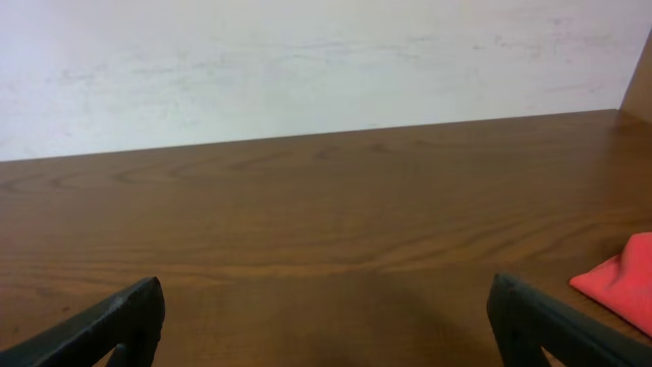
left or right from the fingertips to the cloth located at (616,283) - right
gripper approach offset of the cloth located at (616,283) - 135 millimetres
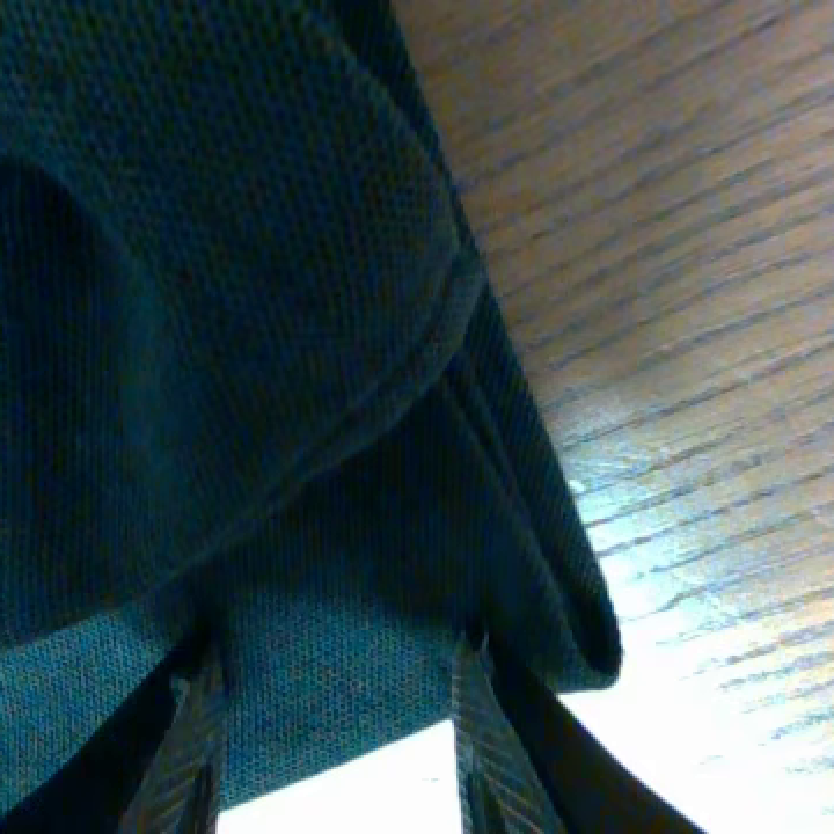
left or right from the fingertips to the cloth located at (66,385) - left
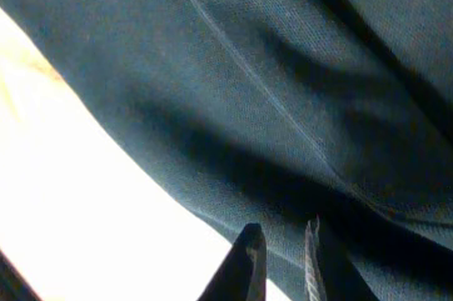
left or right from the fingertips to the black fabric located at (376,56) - right
